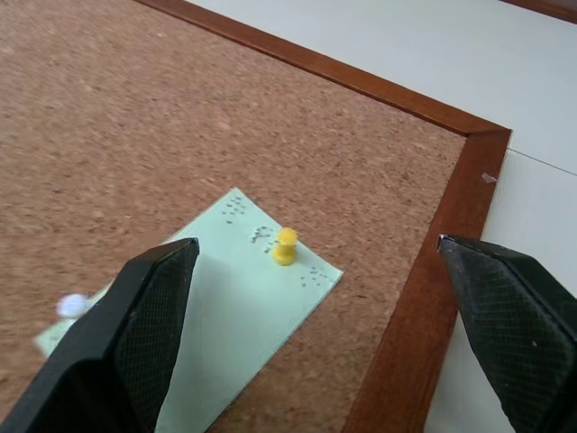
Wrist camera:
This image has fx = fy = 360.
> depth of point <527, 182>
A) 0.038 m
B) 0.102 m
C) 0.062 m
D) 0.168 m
D
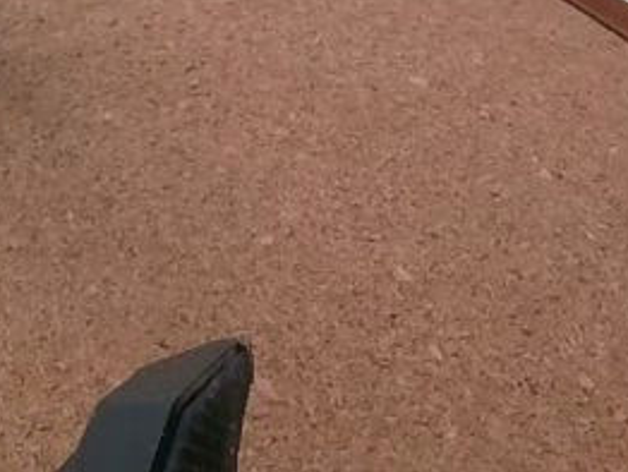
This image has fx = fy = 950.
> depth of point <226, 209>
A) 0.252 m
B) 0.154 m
A
